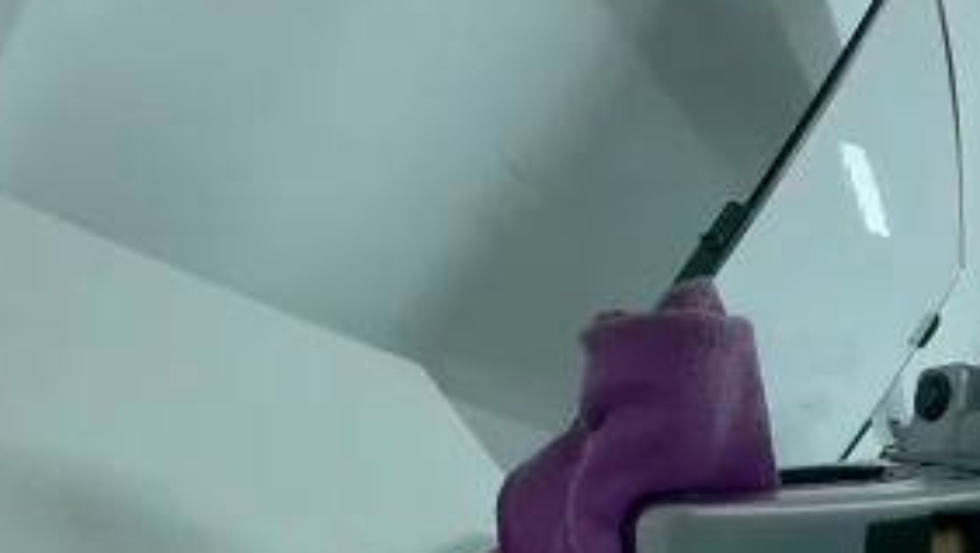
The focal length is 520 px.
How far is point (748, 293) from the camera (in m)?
0.697
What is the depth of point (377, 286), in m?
0.753
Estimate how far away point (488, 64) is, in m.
0.671
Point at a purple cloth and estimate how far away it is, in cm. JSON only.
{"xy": [668, 380], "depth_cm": 13.4}
